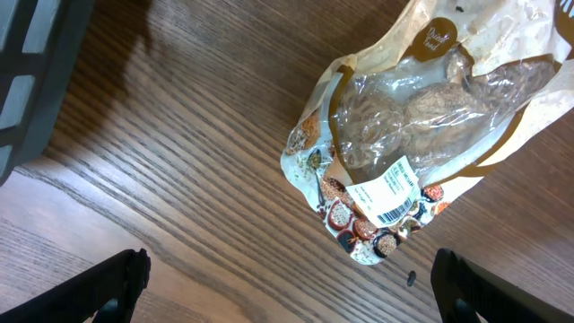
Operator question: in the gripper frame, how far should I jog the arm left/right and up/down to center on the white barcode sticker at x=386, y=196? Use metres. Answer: Go 0.057 metres to the right and 0.020 metres down.
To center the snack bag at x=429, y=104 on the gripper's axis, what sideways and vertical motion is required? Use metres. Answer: The sideways and vertical offset from the gripper's axis to the snack bag at x=429, y=104 is 0.073 metres to the right and 0.033 metres up.
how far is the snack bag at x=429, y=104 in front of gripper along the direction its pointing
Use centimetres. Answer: Close to 7.8 centimetres.
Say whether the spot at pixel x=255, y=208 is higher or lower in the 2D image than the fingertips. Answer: The spot at pixel x=255, y=208 is higher in the 2D image.
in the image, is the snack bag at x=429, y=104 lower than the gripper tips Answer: No.
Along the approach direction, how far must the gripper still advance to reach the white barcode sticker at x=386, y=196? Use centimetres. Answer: 7.3 centimetres from the fingertips.
